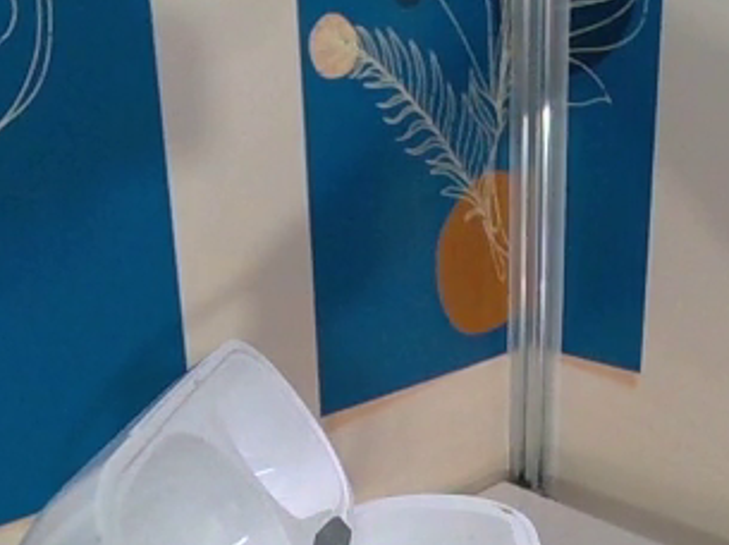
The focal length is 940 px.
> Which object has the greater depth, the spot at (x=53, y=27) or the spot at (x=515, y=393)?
the spot at (x=515, y=393)
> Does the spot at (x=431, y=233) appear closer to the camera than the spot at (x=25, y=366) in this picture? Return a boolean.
false
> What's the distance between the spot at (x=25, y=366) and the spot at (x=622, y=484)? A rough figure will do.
23in
